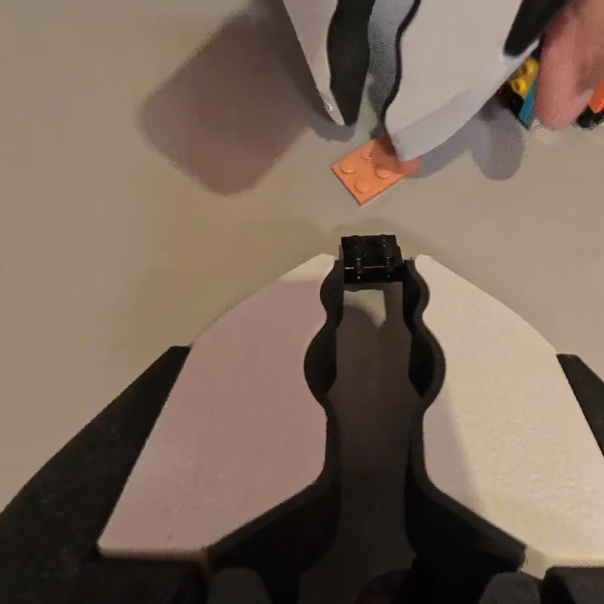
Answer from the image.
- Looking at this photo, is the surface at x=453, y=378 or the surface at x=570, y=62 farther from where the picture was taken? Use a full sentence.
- In this photo, of the surface at x=453, y=378 and the surface at x=570, y=62, the more distant one is the surface at x=570, y=62.
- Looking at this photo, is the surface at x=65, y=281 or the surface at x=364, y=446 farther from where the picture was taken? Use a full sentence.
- In this photo, of the surface at x=65, y=281 and the surface at x=364, y=446, the more distant one is the surface at x=65, y=281.
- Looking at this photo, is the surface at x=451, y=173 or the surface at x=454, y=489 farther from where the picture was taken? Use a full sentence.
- In this photo, of the surface at x=451, y=173 and the surface at x=454, y=489, the more distant one is the surface at x=451, y=173.
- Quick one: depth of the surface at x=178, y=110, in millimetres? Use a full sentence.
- The range from the camera to the surface at x=178, y=110 is 187 mm.
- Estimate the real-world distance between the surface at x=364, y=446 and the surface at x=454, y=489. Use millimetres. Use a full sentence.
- The Euclidean distance from the surface at x=364, y=446 to the surface at x=454, y=489 measures 80 mm.
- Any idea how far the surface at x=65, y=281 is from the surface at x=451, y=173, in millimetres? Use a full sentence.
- The direct distance between the surface at x=65, y=281 and the surface at x=451, y=173 works out to 125 mm.
